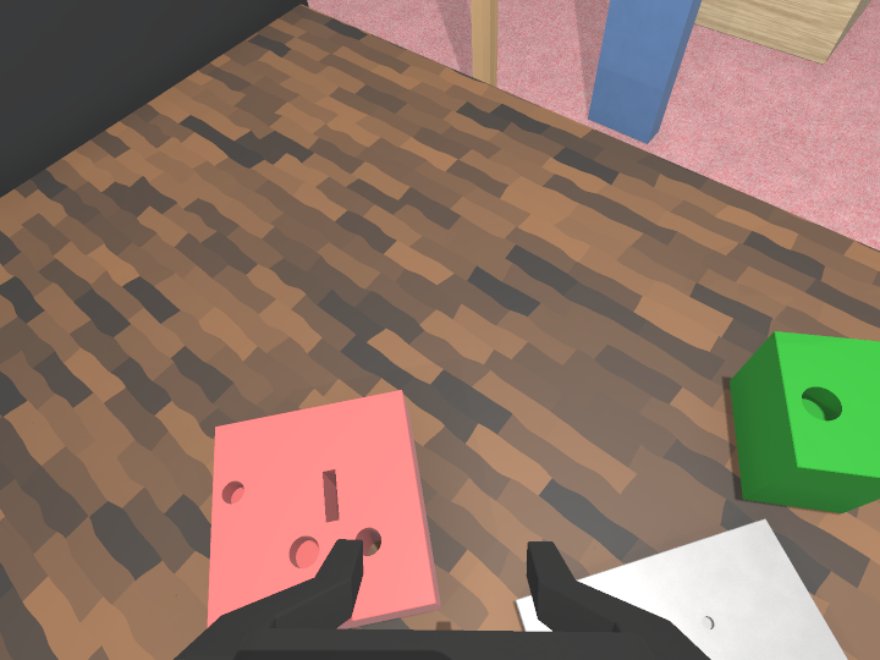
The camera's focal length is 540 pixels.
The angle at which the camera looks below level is 59 degrees.
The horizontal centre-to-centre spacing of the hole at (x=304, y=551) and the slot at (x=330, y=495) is 1.4 in.
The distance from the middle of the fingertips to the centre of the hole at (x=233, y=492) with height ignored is 6.5 in.
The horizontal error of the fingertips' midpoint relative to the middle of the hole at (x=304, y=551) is 4.0 in.
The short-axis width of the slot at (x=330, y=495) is 0.3 in.
